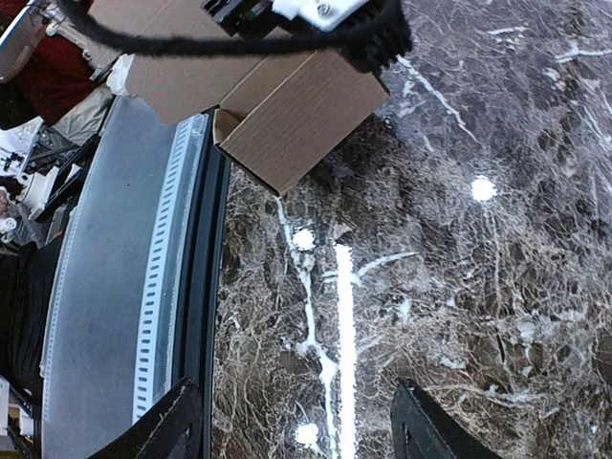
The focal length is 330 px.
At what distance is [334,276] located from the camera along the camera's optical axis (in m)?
0.238

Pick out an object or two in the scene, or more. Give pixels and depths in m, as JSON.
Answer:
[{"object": "strip", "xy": [163, 288], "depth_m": 0.336}, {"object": "box", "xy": [288, 125], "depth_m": 0.212}]

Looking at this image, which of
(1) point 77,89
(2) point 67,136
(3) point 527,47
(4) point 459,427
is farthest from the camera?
(2) point 67,136

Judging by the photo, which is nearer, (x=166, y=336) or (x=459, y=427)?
(x=459, y=427)

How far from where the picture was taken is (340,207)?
0.256 meters

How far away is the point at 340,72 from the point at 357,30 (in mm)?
78

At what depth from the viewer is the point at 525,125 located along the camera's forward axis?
0.192m

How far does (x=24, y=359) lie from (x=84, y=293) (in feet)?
1.654

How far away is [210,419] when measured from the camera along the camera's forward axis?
0.246 metres

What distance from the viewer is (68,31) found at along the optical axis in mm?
907

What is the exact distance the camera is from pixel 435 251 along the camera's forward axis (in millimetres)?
203

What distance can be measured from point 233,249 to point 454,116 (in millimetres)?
226

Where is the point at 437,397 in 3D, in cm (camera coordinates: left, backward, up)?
(-8.5, -16.8, -10.0)

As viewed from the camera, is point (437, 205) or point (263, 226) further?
point (263, 226)

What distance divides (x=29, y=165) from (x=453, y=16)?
359.3 centimetres

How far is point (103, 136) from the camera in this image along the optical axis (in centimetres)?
71.2

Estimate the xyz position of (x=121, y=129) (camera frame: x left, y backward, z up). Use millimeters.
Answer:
(387, -633, 223)

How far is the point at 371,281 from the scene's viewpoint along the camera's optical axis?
8.68 inches
